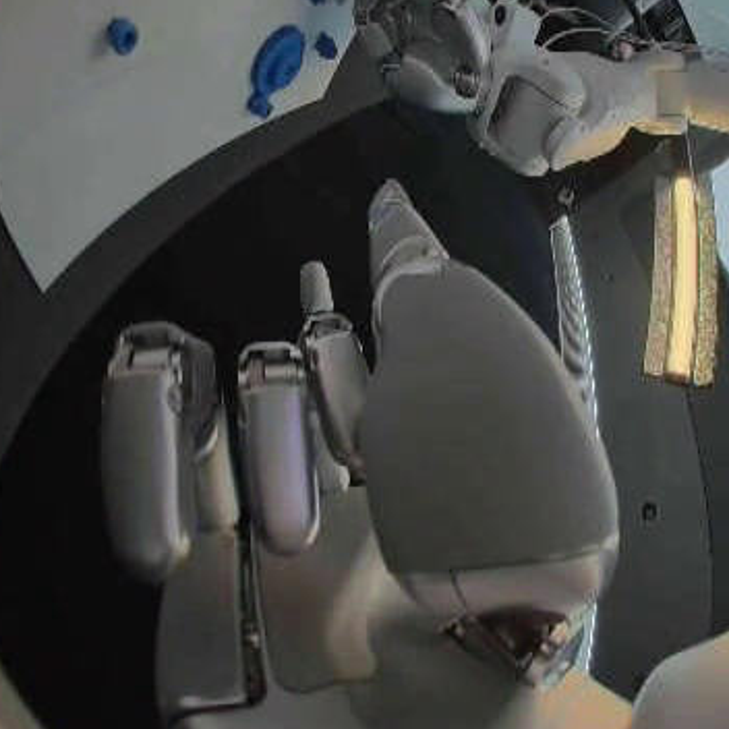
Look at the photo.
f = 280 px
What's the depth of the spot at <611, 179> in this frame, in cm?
about 165.8 centimeters
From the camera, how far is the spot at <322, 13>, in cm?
about 18.6 centimeters
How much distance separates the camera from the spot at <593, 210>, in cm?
about 175.1 centimeters
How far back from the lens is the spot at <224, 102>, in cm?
about 18.8 centimeters
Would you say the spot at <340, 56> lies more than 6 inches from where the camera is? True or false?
true
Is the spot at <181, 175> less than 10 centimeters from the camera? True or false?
false
